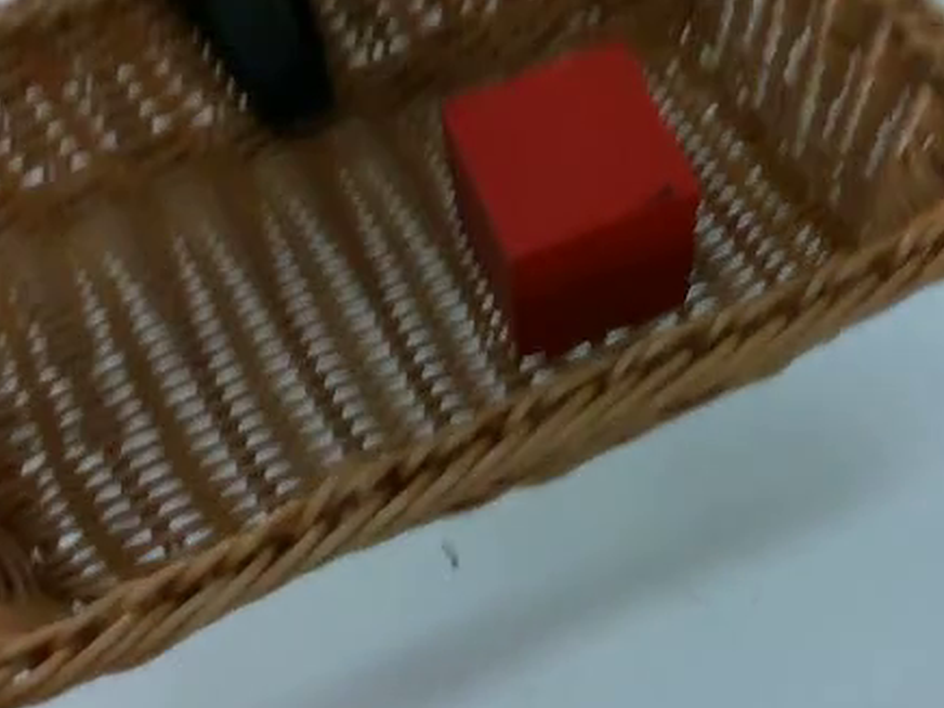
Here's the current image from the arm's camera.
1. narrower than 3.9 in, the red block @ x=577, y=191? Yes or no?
yes
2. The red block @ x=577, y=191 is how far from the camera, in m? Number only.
0.320
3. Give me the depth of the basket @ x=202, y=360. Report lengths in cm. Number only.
38.6
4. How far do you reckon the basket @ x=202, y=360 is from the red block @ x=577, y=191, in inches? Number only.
5.2
